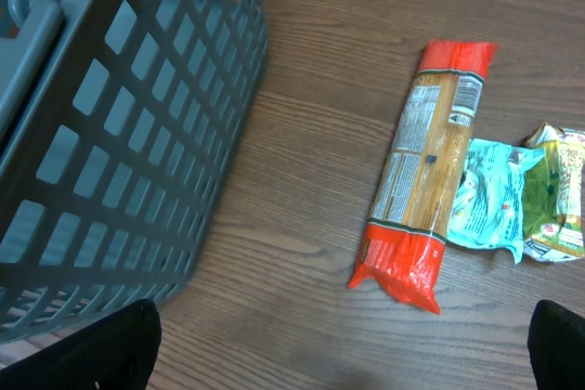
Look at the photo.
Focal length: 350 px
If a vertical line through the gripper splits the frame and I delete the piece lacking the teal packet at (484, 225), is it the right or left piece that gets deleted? left
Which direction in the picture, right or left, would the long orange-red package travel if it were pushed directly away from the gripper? right
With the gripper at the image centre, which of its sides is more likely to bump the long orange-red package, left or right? right
